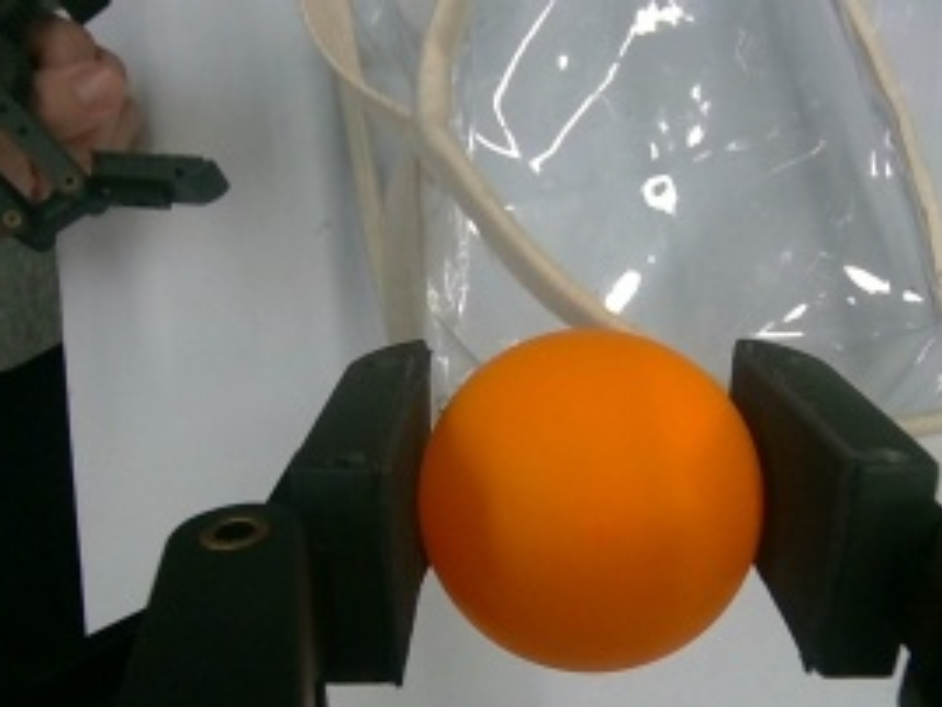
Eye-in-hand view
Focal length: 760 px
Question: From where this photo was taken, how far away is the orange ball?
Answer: 89 millimetres

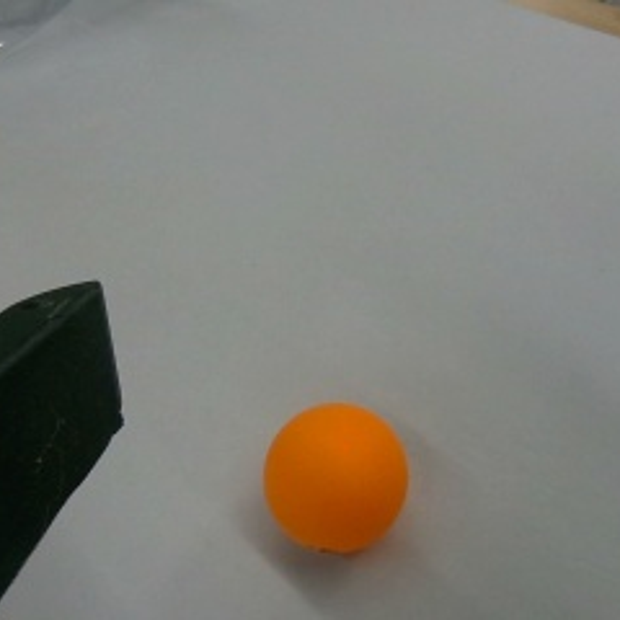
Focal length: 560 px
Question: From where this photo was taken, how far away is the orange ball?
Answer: 145 millimetres

